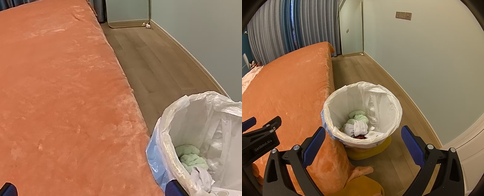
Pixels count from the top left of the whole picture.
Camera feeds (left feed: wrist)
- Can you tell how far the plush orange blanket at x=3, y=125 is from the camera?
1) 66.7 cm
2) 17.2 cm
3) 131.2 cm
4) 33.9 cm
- 4) 33.9 cm
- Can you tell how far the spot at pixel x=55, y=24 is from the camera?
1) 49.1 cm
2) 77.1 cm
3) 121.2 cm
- 2) 77.1 cm
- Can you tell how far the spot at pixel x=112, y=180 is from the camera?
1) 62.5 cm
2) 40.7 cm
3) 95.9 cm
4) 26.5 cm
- 4) 26.5 cm
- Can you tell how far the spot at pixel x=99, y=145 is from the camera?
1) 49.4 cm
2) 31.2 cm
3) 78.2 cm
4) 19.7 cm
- 2) 31.2 cm
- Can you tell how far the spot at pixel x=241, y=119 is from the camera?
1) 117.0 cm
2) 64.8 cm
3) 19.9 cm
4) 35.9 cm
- 4) 35.9 cm
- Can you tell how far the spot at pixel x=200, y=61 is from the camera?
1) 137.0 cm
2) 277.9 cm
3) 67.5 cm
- 1) 137.0 cm
